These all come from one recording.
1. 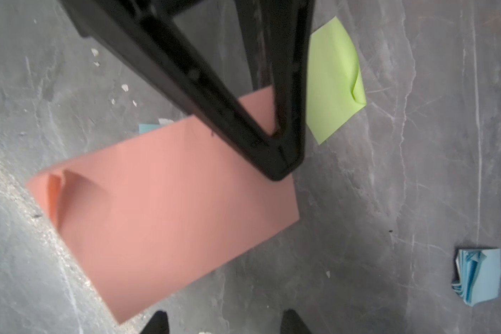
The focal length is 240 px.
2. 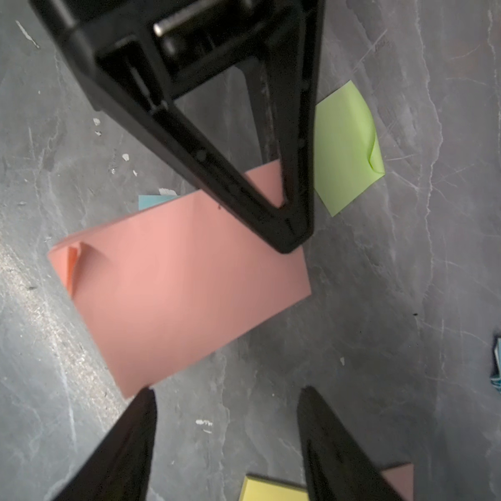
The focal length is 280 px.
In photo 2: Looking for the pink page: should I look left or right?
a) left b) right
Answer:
a
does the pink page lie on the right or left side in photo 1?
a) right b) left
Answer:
b
